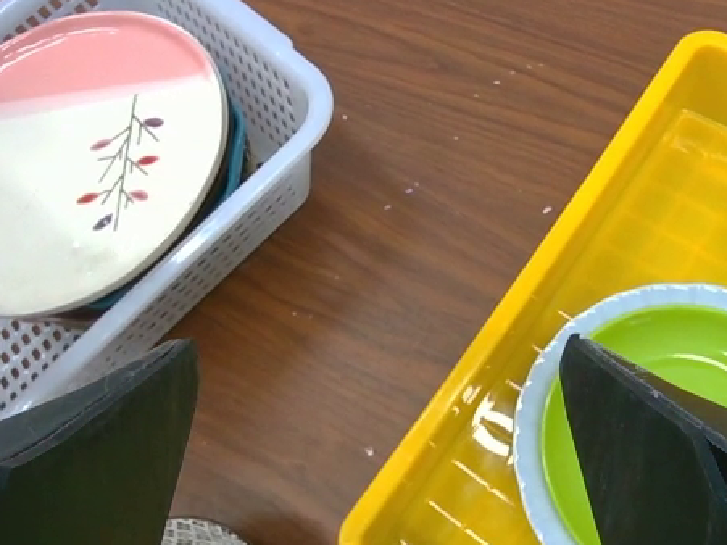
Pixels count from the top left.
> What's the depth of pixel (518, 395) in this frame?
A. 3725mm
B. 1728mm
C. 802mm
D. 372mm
D
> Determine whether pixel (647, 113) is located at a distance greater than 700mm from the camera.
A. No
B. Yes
A
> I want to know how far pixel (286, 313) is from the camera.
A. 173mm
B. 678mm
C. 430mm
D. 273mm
C
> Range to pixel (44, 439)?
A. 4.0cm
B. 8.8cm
B
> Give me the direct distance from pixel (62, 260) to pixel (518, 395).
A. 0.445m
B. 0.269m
B
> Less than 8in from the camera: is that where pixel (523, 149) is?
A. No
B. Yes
A
